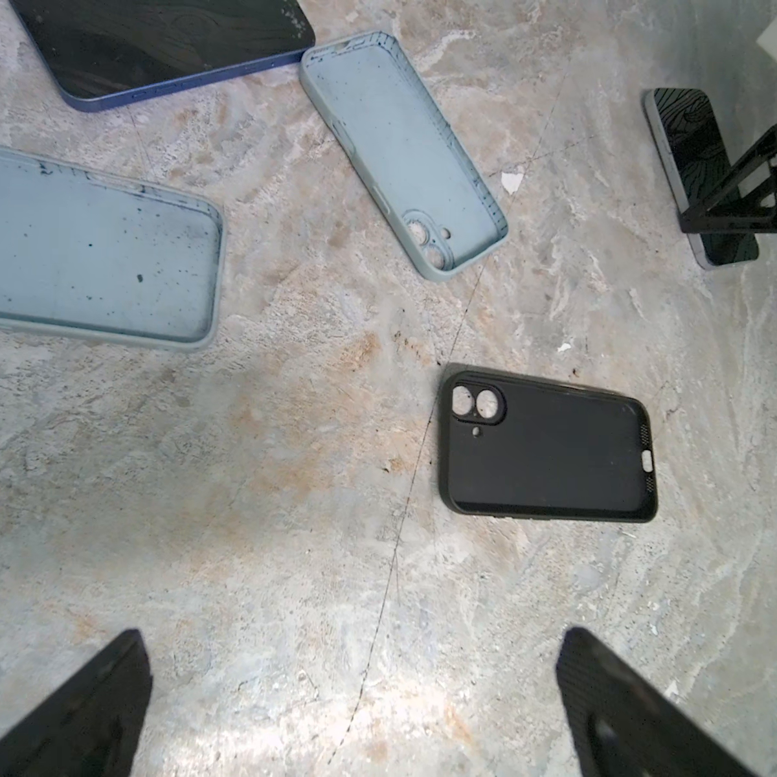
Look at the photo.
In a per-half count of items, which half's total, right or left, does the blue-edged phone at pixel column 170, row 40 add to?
Left

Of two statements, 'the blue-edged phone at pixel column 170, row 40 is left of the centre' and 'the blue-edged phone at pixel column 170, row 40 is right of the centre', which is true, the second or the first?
The first

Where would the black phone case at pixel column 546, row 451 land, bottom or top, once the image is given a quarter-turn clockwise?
Bottom

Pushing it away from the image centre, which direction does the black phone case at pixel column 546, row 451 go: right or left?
Right

